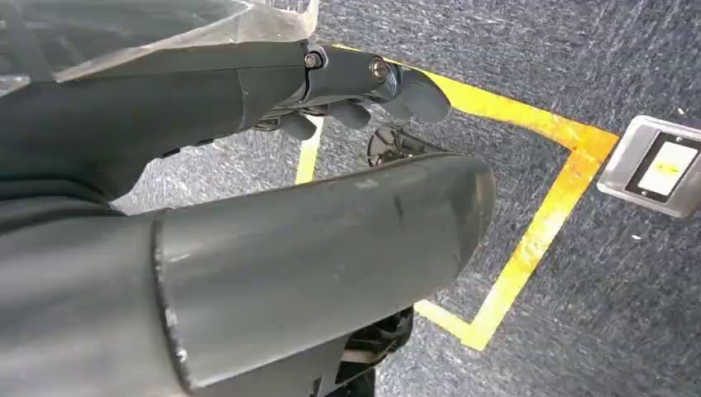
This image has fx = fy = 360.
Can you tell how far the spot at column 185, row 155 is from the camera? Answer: Roughly 95.1 centimeters
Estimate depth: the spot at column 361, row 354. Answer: Roughly 26.6 centimeters
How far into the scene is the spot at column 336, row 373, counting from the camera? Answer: Roughly 26.7 centimeters
